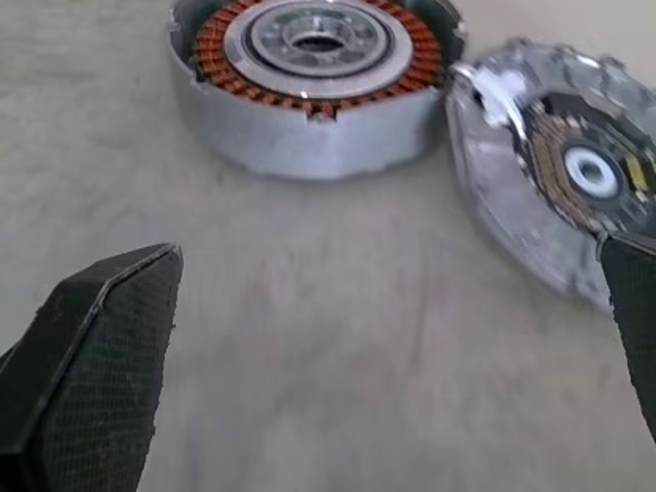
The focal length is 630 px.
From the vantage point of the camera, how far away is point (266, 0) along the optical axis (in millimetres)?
193

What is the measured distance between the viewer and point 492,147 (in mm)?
158

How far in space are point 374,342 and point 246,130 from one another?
0.07 meters

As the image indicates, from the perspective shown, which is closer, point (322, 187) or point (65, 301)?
point (65, 301)

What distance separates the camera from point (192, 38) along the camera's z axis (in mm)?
192

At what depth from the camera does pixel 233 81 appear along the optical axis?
172mm

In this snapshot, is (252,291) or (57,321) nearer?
(57,321)

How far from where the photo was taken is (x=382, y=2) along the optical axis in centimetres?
20.3

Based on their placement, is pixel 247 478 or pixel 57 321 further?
pixel 247 478

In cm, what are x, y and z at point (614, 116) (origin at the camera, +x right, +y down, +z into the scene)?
(8.1, -3.7, 17.4)

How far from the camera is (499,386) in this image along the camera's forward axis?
14.4 centimetres

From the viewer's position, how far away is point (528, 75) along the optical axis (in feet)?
0.58

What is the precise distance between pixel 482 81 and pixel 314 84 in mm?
46

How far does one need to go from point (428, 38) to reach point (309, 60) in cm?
4.5

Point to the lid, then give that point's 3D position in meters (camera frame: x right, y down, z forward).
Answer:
(598, 170), at (0.071, -0.020, 0.162)

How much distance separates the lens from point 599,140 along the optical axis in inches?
6.66

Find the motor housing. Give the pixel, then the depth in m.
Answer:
(311,83), 0.169 m

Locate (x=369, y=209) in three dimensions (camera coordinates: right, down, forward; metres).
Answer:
(0.012, -0.010, 0.179)

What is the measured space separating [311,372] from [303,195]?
5.7cm
